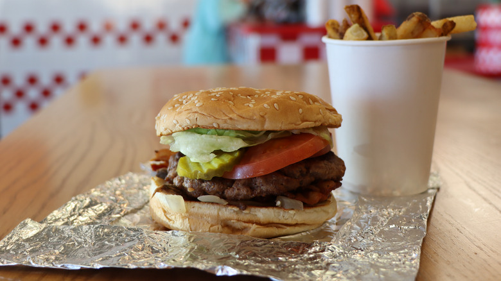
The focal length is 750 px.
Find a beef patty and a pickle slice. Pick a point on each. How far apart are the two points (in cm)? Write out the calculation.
Beef patty: pixel (264, 185), depth: about 43.8 cm
Pickle slice: pixel (209, 166), depth: about 43.6 cm
Offset across the image: about 3.4 cm
Depth offset = 43.8 - 43.6 = 0.2 cm
Straight-line distance = sqrt(offset across the image^2 + depth offset^2) = sqrt(3.4^2 + 0.2^2) = 3.4 cm
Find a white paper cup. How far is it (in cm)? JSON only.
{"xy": [386, 111], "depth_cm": 47.4}
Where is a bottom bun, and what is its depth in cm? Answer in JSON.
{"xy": [234, 216], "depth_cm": 43.6}
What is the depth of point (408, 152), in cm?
48.2
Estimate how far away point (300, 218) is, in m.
0.441
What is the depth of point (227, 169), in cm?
43.8
